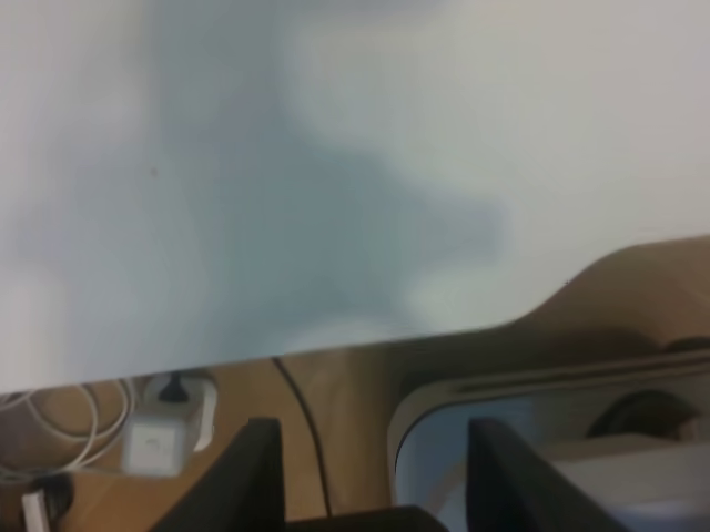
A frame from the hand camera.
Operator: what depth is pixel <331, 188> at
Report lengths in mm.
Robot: Somewhere near 287 millimetres.
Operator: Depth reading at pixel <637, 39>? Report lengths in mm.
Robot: It's roughly 288 millimetres from the lens.
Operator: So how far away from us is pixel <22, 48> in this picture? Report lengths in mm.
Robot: The camera is 285 millimetres from pixel <22, 48>.
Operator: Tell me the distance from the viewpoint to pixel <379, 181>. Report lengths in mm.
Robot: That's 287 millimetres.
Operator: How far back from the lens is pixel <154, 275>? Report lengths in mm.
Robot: 287 millimetres, roughly.
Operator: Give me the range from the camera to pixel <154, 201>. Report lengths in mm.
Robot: Approximately 286 millimetres.
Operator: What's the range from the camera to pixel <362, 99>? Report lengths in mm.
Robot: Estimated at 287 millimetres.
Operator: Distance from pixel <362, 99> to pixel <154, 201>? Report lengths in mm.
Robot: Looks like 98 millimetres.
